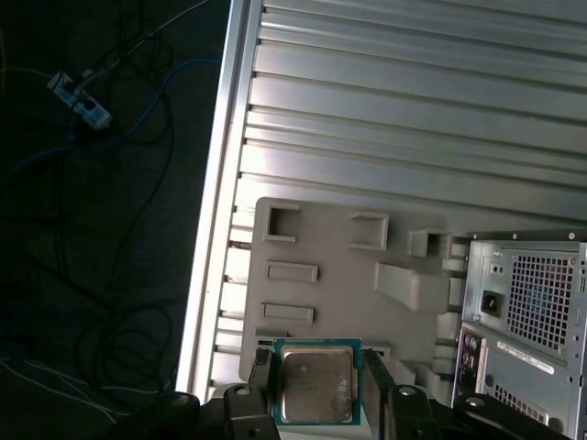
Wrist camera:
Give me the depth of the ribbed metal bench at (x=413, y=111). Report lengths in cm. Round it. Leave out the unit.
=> 43
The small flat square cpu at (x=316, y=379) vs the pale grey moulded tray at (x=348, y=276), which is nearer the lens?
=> small flat square cpu
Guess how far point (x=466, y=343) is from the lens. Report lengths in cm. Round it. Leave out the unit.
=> 39
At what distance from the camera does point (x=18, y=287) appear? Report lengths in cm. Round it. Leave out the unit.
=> 122
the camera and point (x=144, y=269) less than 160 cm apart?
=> Yes.
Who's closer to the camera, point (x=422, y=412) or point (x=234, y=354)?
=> point (x=422, y=412)
